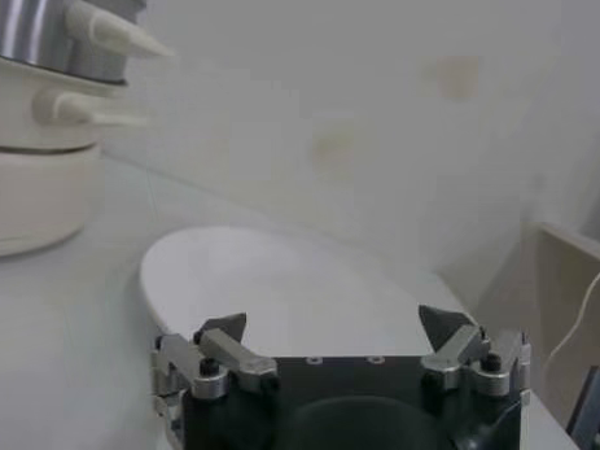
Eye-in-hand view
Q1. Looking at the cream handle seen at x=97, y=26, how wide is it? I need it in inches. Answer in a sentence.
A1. The true width of the cream handle seen at x=97, y=26 is 0.9 in.

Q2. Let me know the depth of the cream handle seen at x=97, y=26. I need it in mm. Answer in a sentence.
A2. In this image, the depth of the cream handle seen at x=97, y=26 is roughly 281 mm.

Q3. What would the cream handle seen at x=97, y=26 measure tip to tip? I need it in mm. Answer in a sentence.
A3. The maximum extent of the cream handle seen at x=97, y=26 is roughly 72 mm.

